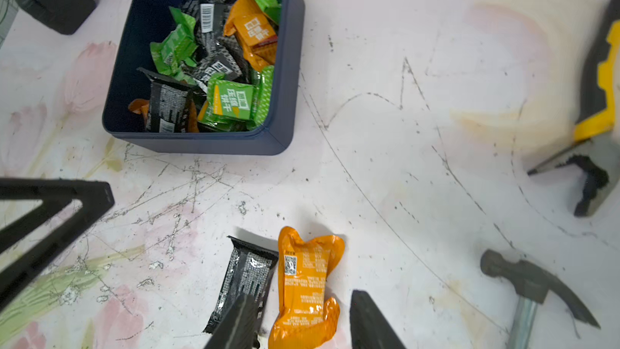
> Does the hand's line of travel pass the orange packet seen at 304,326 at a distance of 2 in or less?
no
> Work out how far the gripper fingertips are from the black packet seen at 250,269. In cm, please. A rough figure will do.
Distance is 15 cm.
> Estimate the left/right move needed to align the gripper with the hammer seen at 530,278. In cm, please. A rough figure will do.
Close to 16 cm to the right.
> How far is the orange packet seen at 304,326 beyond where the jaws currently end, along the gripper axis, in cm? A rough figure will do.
That'd be 6 cm.
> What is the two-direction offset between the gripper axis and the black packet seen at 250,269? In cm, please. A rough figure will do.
It's 4 cm to the left and 9 cm down.
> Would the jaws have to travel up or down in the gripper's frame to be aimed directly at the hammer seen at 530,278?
To aim directly at the hammer seen at 530,278, the end effector must shift, in its own frame, down.
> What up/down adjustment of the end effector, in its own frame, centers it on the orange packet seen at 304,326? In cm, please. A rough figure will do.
The gripper should go 11 cm down.
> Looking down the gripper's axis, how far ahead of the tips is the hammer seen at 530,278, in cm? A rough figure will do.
6 cm or so.
